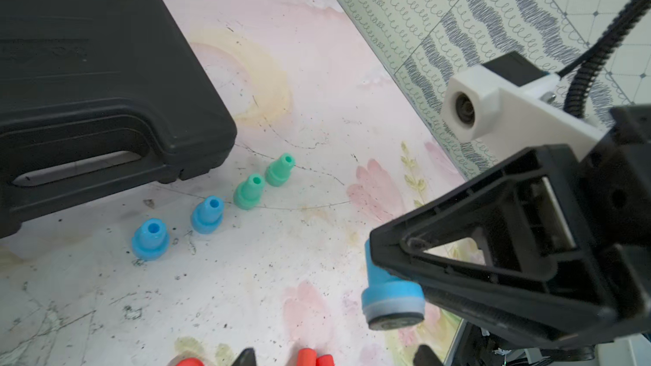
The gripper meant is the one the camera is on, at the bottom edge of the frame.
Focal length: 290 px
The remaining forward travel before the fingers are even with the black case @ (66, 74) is 16.1 cm.
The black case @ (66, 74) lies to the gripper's left.
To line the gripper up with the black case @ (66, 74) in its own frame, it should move 19.3 cm left and 6.8 cm up.
